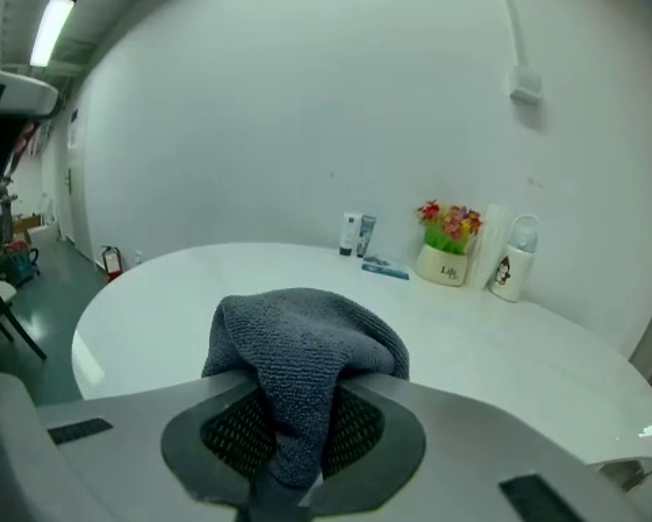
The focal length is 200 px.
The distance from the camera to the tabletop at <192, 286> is 30.5 centimeters.
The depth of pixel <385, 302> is 36.5 centimeters.
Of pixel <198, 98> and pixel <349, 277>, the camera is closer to pixel <349, 277>.
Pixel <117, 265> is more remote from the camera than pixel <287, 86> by 47.8 centimeters.
